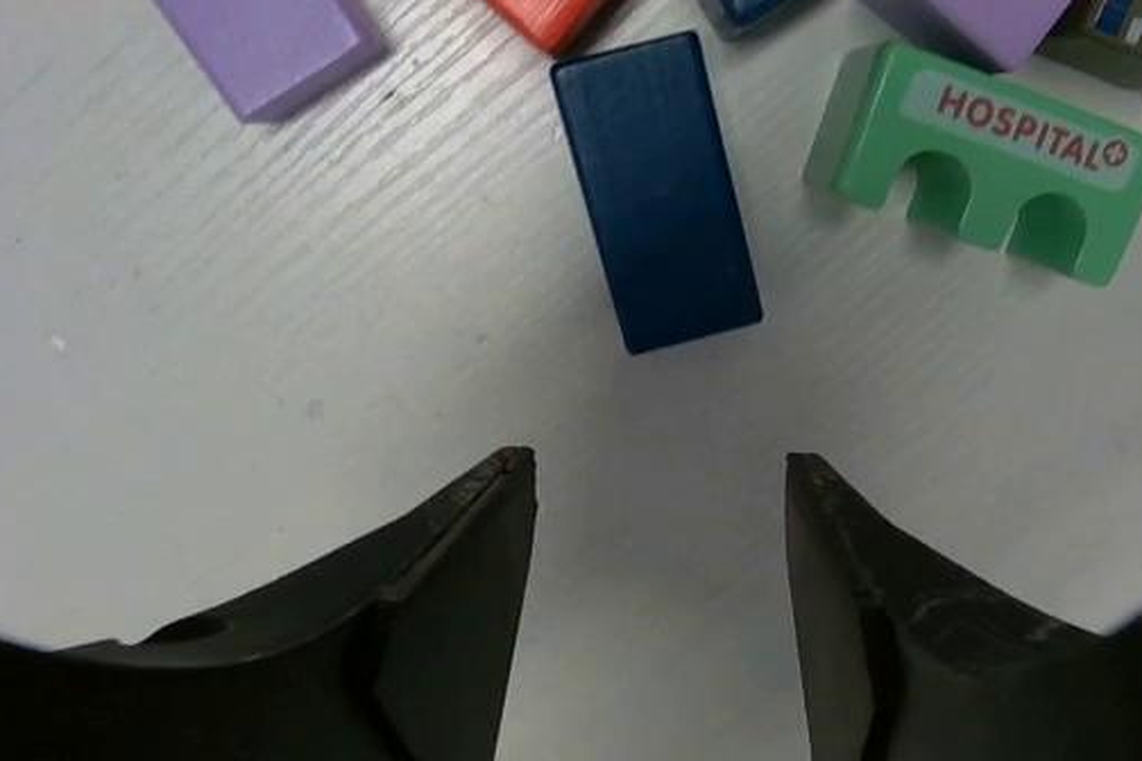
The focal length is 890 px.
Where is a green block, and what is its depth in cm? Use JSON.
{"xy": [1029, 175], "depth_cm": 16.6}
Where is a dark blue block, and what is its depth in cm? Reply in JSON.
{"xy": [637, 103], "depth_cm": 17.1}
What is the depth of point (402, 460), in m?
0.20
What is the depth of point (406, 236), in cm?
18.9
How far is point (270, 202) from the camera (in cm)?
18.5
